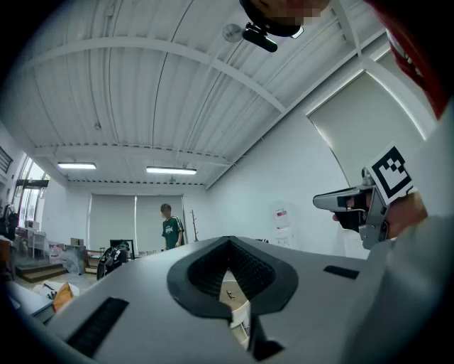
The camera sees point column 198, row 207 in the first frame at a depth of three hundred ninety-four centimetres.
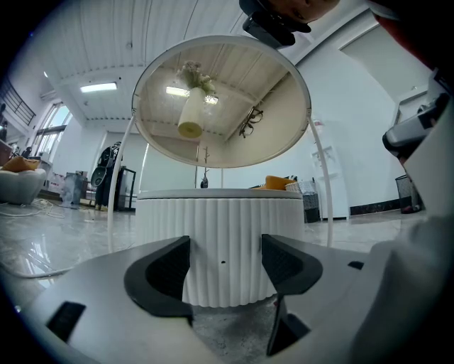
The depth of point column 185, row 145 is thirty-nine centimetres.
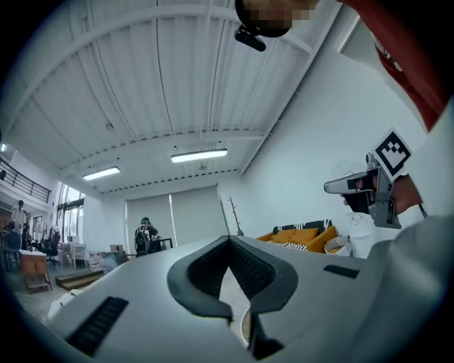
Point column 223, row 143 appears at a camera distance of two hundred forty-two centimetres.
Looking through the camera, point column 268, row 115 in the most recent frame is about one hundred ninety-two centimetres away.
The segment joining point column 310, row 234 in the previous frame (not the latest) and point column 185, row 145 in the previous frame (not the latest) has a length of eighty-three centimetres.
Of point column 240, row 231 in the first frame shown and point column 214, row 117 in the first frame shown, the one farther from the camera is point column 240, row 231 in the first frame shown.
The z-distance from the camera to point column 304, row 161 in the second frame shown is one hundred thirty-six centimetres.
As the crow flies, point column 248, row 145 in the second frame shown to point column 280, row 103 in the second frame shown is twenty-one centimetres.
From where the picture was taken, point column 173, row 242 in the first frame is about one hundred ninety-four centimetres away.
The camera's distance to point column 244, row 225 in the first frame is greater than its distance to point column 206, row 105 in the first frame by one hundred eleven centimetres.
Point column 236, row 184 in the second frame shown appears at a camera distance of three hundred centimetres.
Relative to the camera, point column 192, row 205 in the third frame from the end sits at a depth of three hundred eighty-four centimetres.
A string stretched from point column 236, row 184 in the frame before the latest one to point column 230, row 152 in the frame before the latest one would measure two hundred fifty-six centimetres.
